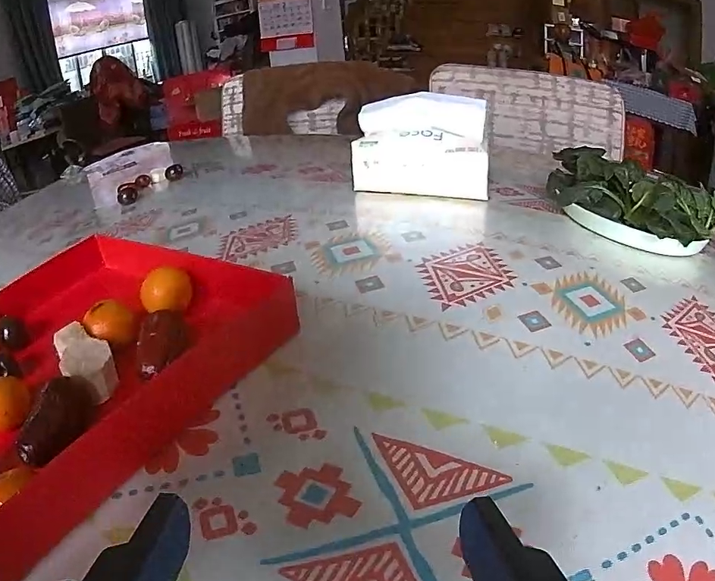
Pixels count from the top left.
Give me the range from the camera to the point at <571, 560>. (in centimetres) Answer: ~13.9 cm.
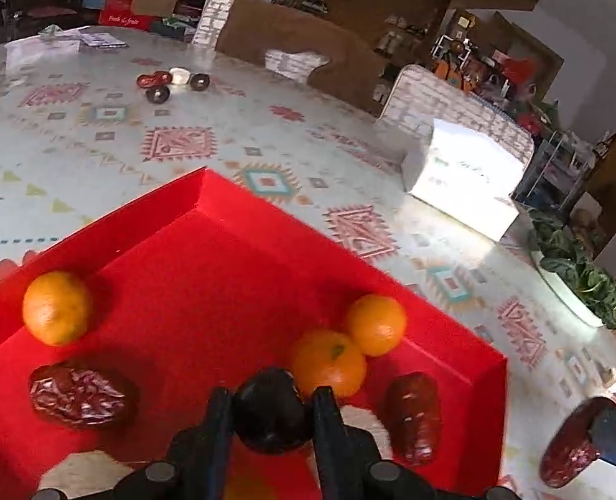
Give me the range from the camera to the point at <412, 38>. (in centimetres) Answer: ~306.8 cm.
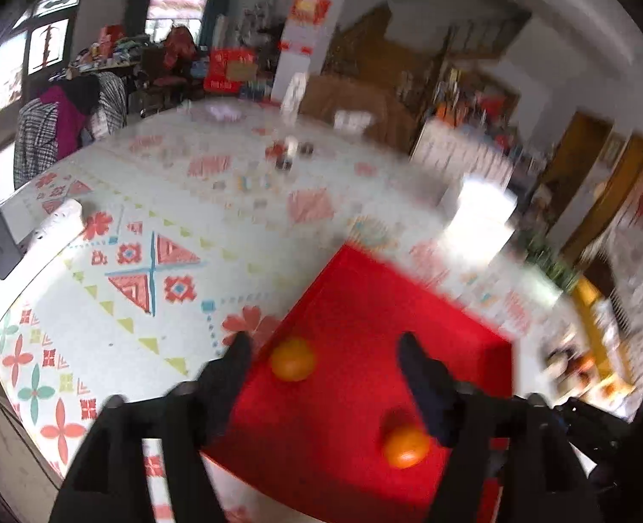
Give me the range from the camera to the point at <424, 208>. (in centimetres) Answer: ~46.9 cm.
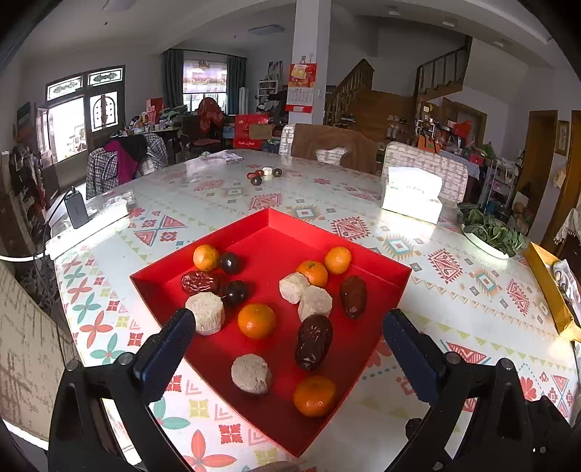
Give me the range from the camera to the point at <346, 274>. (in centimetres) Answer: ~27.6 cm.
